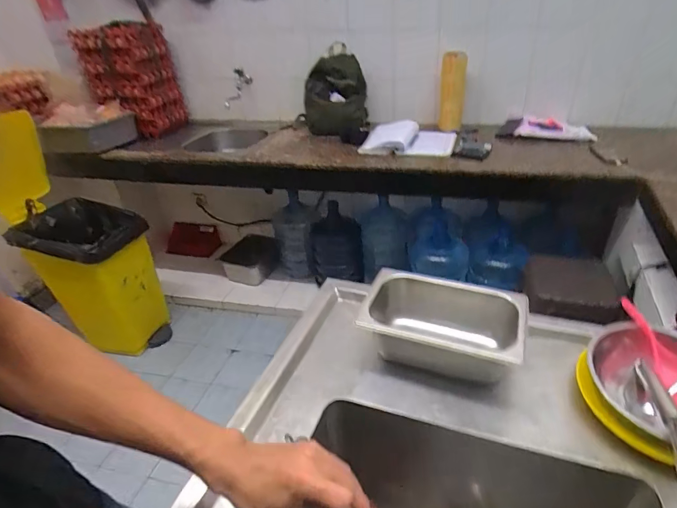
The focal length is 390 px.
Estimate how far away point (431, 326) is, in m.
0.608
